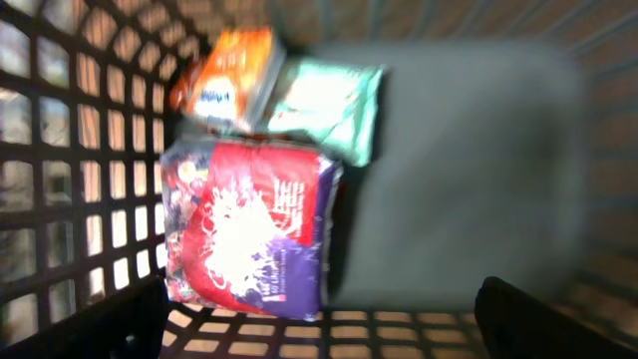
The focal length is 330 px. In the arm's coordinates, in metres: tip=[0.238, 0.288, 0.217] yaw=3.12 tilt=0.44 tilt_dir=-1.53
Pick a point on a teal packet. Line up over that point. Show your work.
Teal packet: at (322, 104)
Spot straight below the gripper: (324, 224)
Error right in the picture ≈ -0.003 m
Error up in the picture ≈ 0.092 m
Picture right, in the arm's axes = (cos(yaw), sin(yaw)) = (cos(3.12), sin(3.12)) = (-1.000, 0.022)
Picture up, in the arm's axes = (-sin(yaw), cos(yaw)) = (-0.022, -1.000)
Move = error right * picture right + error up * picture up = -0.003 * (-1.000, 0.022) + 0.092 * (-0.022, -1.000) = (0.001, -0.092) m
New position = tip + move = (0.238, 0.288) + (0.001, -0.092) = (0.239, 0.196) m
Length of the move = sqrt(0.001^2 + (-0.092)^2) = 0.092 m
Lined up before the move (within 0.02 m)? 0.092 >= 0.02, so no
